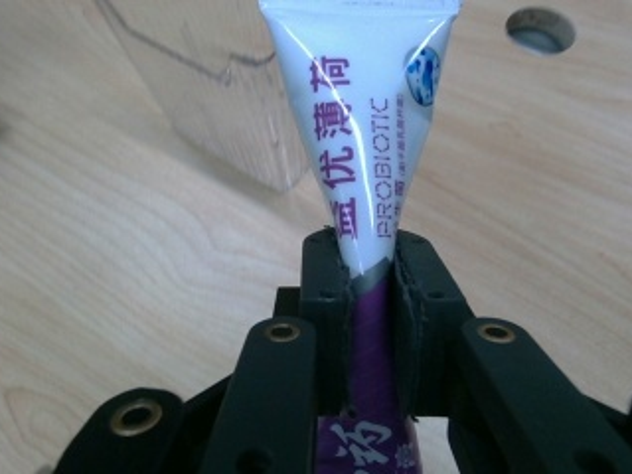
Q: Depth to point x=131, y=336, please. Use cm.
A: It's about 23.0 cm away.
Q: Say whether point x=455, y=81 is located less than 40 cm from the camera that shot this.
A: Yes
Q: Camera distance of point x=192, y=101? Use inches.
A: Somewhere near 9.0 in.
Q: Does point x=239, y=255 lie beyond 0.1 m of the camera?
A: Yes
